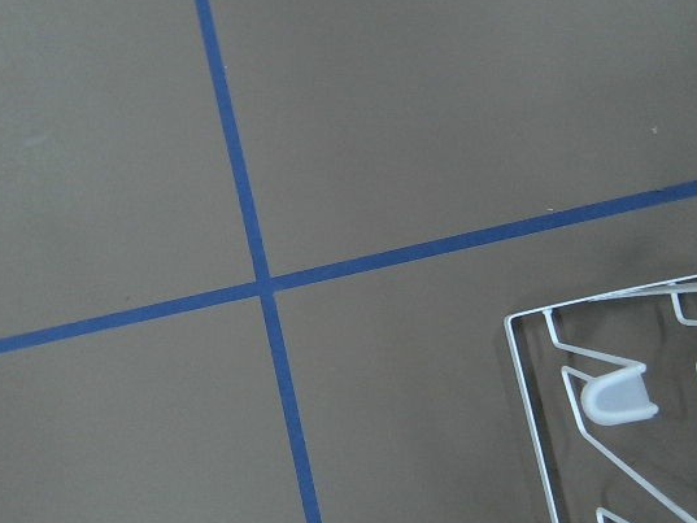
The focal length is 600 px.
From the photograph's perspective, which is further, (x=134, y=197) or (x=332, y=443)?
(x=134, y=197)

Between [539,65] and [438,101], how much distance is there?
0.235 ft

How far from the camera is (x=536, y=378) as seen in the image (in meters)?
0.390

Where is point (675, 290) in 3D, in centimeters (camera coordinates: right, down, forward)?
(20.5, 1.8, 38.2)

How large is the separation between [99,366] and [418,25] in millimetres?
325

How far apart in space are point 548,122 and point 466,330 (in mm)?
149

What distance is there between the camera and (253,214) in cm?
41.7

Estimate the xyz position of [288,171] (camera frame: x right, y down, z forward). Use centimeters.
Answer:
(-4.1, -6.2, 41.7)

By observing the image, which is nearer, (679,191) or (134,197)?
(679,191)

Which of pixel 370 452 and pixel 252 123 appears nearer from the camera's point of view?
pixel 370 452

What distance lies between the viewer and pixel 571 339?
1.282 feet

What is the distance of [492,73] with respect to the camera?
0.413m

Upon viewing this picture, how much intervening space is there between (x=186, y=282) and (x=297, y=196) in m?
0.098

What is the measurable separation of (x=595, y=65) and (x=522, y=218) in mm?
115

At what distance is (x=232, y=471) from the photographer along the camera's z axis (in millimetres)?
401

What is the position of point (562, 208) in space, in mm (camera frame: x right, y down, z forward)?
(141, -35, 401)

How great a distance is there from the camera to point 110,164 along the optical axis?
0.428 meters

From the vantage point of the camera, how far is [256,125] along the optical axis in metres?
0.422

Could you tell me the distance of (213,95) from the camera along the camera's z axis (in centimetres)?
42.7

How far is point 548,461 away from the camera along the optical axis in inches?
15.15

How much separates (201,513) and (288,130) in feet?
0.876
